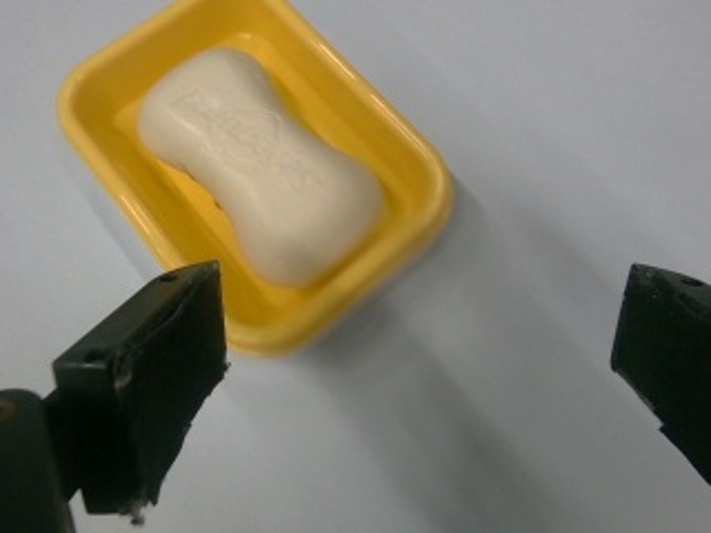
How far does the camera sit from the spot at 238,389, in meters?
Roughly 0.178 m.

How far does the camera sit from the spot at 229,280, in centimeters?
Roughly 17.1 cm.

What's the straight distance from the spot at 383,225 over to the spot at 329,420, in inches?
Roughly 2.9 in.

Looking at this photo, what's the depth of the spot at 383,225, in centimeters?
Roughly 17.5 cm.

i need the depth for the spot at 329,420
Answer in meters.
Roughly 0.174 m.

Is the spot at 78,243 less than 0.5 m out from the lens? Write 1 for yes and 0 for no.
1

